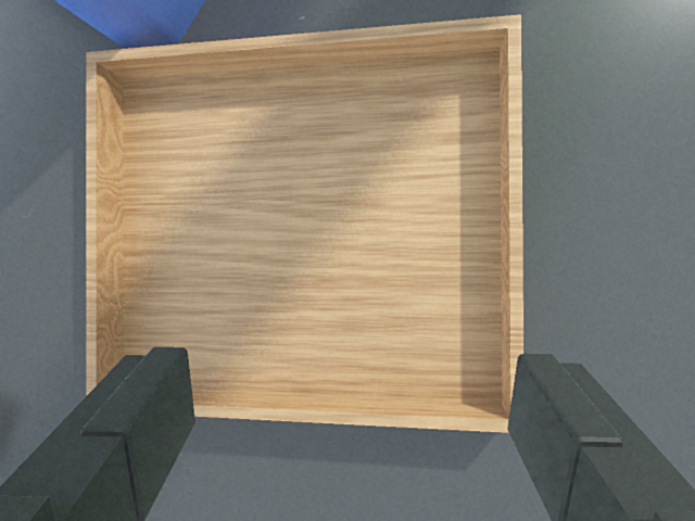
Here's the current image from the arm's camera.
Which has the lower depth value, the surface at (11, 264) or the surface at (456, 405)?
the surface at (456, 405)

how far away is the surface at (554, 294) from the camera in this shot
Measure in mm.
about 179 mm

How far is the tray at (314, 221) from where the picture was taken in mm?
about 191 mm

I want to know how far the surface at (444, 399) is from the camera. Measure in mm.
about 182 mm

